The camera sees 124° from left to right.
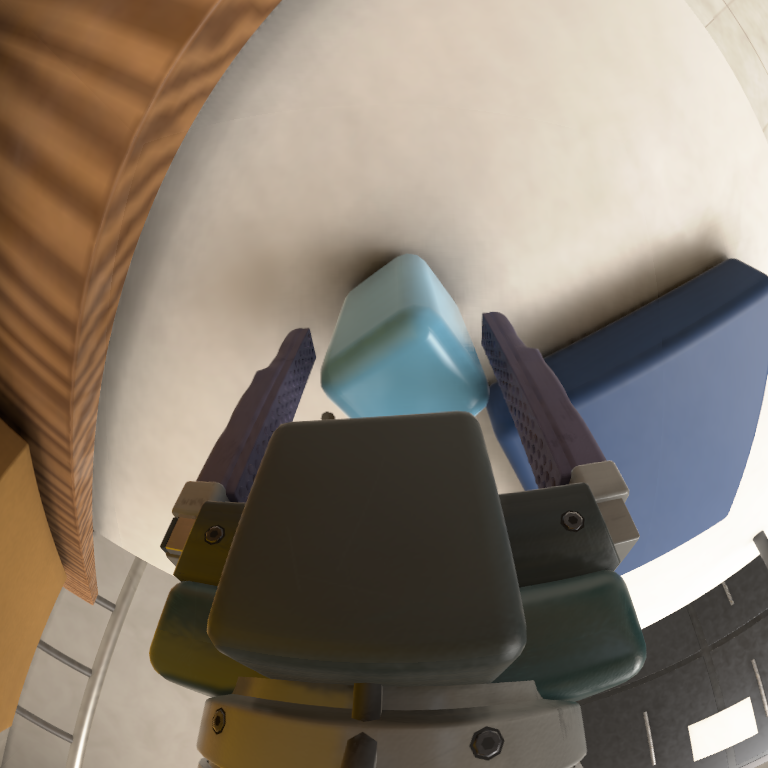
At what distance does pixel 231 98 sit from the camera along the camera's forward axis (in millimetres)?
128

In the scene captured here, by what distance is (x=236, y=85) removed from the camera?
124 mm

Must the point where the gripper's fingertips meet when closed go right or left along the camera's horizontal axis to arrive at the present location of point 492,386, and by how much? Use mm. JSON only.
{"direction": "right", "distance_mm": 61}

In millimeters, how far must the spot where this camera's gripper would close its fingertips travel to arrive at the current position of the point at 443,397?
58

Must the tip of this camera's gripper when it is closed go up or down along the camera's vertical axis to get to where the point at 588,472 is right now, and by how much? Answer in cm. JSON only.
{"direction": "down", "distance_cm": 4.4}

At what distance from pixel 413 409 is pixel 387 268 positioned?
0.077 m

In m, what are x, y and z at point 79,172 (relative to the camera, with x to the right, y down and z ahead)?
(-0.116, -0.081, 0.082)

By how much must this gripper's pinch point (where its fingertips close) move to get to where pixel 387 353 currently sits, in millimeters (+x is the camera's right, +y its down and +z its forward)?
(-5, 14, -57)

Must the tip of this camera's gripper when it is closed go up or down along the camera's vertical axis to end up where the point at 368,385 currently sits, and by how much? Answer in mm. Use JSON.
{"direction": "down", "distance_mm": 24}

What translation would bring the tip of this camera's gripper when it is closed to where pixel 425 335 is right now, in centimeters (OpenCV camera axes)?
(0.7, 0.9, -6.1)

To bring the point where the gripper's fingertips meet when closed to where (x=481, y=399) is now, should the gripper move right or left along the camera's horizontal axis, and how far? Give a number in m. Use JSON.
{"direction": "right", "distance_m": 0.028}

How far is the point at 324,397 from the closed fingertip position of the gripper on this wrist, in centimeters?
8.5

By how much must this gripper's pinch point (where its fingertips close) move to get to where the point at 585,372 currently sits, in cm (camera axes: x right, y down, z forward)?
(10.4, 1.7, 0.6)

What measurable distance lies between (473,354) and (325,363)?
0.054m

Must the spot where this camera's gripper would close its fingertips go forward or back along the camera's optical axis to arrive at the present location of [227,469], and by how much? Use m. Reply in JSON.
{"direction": "back", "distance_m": 0.078}

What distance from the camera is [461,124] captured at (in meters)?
0.137

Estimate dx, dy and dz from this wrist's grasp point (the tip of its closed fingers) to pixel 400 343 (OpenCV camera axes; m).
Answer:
(-0.001, 0.011, -0.059)

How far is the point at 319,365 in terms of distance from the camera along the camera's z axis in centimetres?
21.8

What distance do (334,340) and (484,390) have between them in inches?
2.29

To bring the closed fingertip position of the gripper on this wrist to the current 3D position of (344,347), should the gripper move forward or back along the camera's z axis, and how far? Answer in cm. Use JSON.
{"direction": "back", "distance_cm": 4.8}
